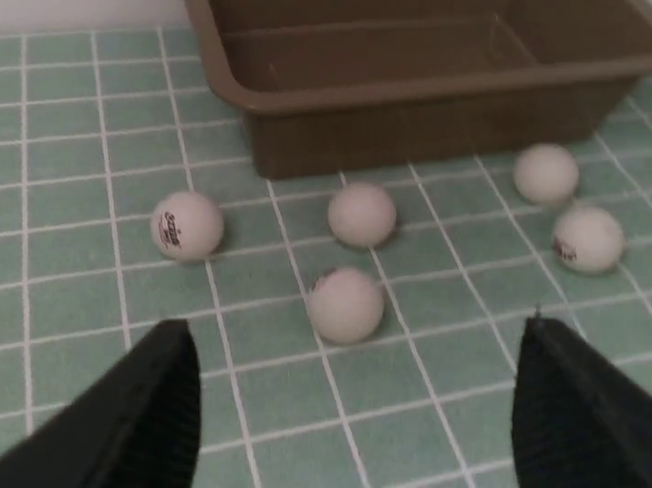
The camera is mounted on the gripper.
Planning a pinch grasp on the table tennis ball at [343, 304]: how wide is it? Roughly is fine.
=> 0.04 m
